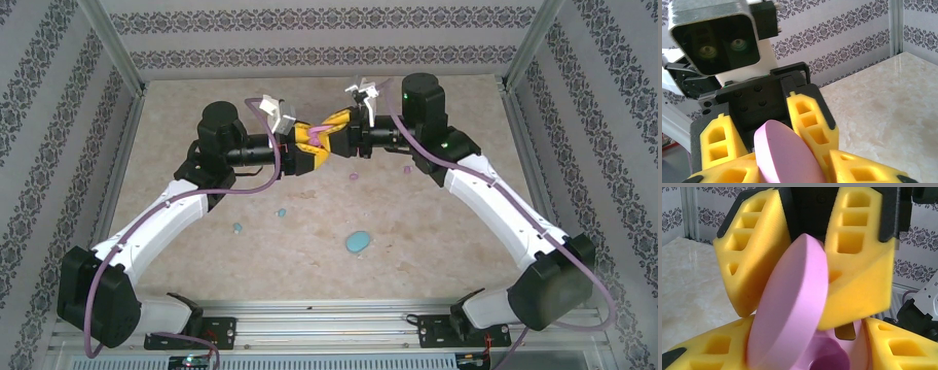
lateral gap to the open pink case at [831, 364]: 0.3 inches to the right
